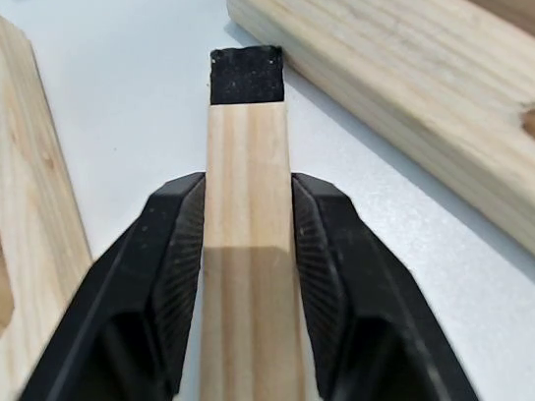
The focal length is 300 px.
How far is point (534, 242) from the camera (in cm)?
7.7
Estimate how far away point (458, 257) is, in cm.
8.4
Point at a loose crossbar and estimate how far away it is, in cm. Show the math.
Location: (243, 263)
Endpoints: (205, 224), (292, 224)
Size in the image = 292 - 205 = 87 px
True size: about 2.7 cm
Depth = focal length * true size / size in the image = 300 * 2.7 / 87 = 9.3 cm
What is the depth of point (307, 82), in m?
0.11
